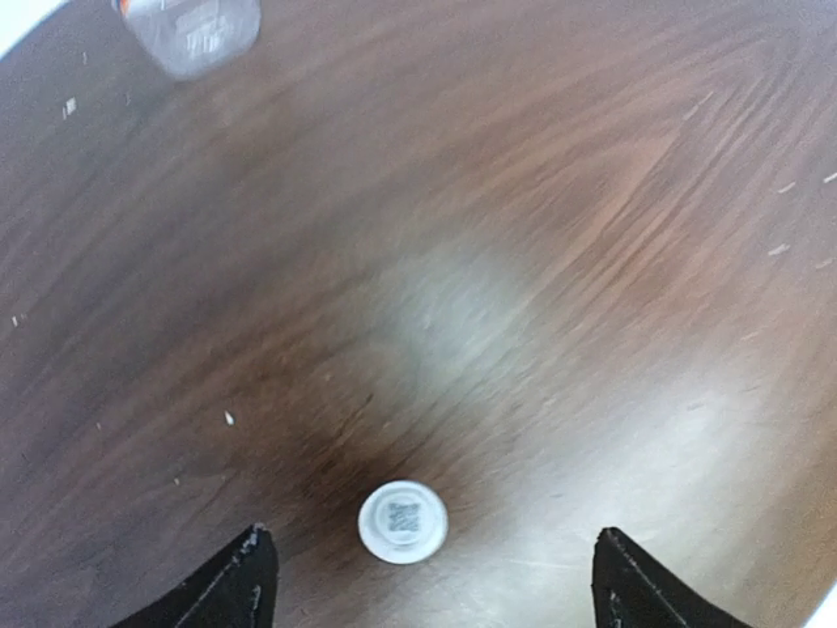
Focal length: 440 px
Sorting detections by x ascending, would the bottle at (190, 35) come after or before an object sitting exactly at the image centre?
Before
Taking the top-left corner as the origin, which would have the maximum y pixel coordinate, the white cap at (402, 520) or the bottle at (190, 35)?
The white cap
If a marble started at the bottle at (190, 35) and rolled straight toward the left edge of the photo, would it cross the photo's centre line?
No
